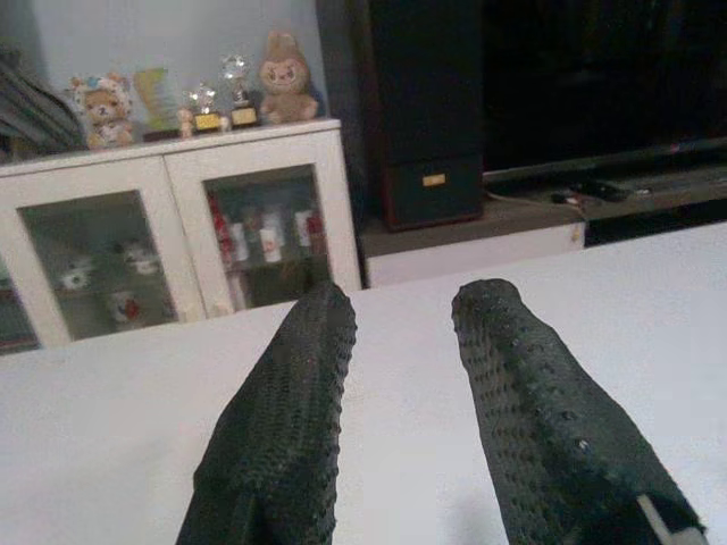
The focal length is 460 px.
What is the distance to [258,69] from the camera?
1099 mm

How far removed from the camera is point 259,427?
0.200 feet

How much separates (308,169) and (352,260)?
21.3cm

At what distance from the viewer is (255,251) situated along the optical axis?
101.3 centimetres

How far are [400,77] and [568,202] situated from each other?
47.8 cm

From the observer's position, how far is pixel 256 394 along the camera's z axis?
0.07 m

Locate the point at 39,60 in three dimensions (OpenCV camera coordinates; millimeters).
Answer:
(-749, -485, 1052)

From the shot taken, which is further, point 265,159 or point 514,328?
point 265,159

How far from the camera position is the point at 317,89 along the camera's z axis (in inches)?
45.46

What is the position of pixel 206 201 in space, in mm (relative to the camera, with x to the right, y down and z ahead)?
(-320, -141, 918)

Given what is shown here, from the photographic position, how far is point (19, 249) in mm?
879

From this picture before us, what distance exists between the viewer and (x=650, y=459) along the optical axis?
0.06m

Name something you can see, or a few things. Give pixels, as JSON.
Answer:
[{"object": "white glass-door cabinet", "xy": [178, 237]}]

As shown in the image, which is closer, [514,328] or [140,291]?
[514,328]

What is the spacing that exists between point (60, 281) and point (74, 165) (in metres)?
0.24

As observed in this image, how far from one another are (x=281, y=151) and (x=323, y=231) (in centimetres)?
18.5

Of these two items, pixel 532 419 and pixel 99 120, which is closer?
pixel 532 419

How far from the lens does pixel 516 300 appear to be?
8.6cm
